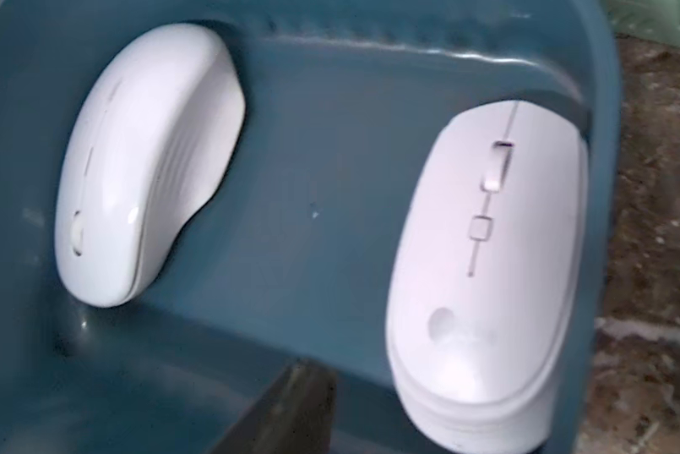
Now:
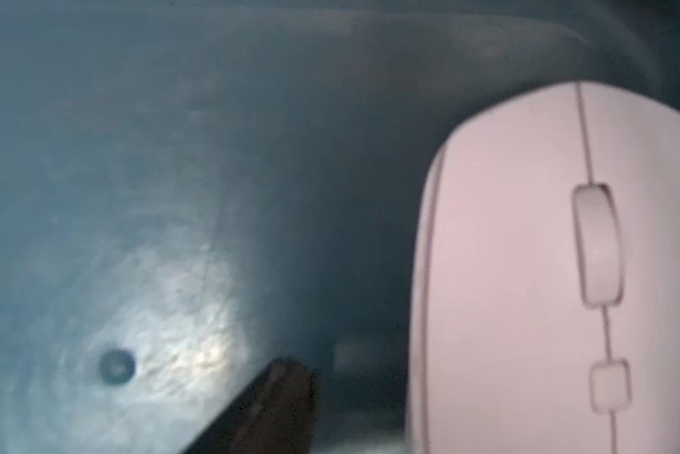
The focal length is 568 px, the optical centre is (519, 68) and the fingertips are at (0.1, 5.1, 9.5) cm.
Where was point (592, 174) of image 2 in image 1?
[506, 138]
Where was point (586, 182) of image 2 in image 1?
[501, 141]
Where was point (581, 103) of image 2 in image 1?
[515, 109]
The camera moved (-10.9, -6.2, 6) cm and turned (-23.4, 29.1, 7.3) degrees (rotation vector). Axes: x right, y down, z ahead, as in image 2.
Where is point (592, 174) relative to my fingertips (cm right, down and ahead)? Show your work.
In image 1: (506, 138)
Lens distortion: small
With the camera's turn undone = (506, 138) rotated by (23.4, -29.1, -7.3) degrees = (170, -89)
Parallax in x = 170 - 592 = -422 px
Pixels from centre = 170 - 519 = -349 px
Depth = (focal length * move right - pixels from centre * move ahead) / parallax = (568 * (-10.9) - (-349) * 6) / (-422) = (-6191.2 - (-2094)) / (-422) = -4097.2 / (-422) = 9.7 cm
Right of the camera = (x - centre x) * depth / focal length = (592 - 519) * 9.7 / 568 = 1.2 cm
Down from the camera = (y - centre y) * depth / focal length = (174 - 68) * 9.7 / 568 = 1.8 cm
From the fingertips = (right, down, depth) - fingertips = (1.2, 1.8, 9.7) - (0.1, 5.1, 9.5) = (1.1, -3.3, 0.2) cm
If I closed now, would that point be between the fingertips? no
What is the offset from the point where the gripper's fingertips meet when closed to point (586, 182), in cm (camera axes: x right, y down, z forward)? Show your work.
In image 1: (501, 141)
Lens distortion: small
With the camera's turn undone = (501, 141) rotated by (23.4, -29.1, -7.3) degrees = (164, -84)
Parallax in x = 164 - 586 = -422 px
Pixels from centre = 164 - 519 = -355 px
Depth = (focal length * move right - pixels from centre * move ahead) / parallax = (568 * (-10.9) - (-355) * 6) / (-422) = (-6191.2 - (-2130)) / (-422) = -4061.2 / (-422) = 9.6 cm
Right of the camera = (x - centre x) * depth / focal length = (586 - 519) * 9.6 / 568 = 1.1 cm
Down from the camera = (y - centre y) * depth / focal length = (182 - 68) * 9.6 / 568 = 1.9 cm
From the fingertips = (right, down, depth) - fingertips = (1.1, 1.9, 9.6) - (0.1, 5.1, 9.5) = (1.0, -3.2, 0.1) cm
If I closed now, would that point be between the fingertips? no
